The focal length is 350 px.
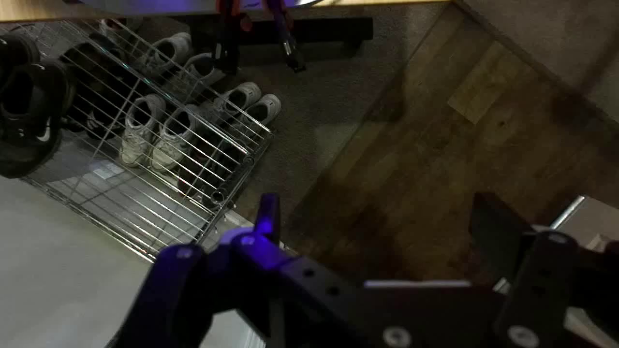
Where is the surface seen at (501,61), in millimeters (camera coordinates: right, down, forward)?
(701, -422, 1313)

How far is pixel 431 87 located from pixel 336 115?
372 millimetres

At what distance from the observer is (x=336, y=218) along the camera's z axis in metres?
1.50

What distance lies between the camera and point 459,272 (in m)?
1.56

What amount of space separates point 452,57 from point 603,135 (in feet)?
2.17

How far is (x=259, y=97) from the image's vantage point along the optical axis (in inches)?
52.56

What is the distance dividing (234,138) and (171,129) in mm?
210

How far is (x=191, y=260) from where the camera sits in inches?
3.81

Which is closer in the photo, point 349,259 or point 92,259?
point 92,259

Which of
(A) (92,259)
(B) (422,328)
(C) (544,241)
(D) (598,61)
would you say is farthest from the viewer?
(D) (598,61)

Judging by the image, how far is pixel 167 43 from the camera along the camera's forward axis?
3.799ft

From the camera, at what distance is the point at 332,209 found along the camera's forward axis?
4.903 ft

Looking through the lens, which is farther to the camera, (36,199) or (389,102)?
(389,102)

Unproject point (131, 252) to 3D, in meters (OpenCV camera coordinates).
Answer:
(-0.465, 0.199, 0.919)

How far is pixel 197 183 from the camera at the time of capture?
1281mm

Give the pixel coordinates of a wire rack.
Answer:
[160, 194]

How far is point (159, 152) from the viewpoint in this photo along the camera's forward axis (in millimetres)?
1162
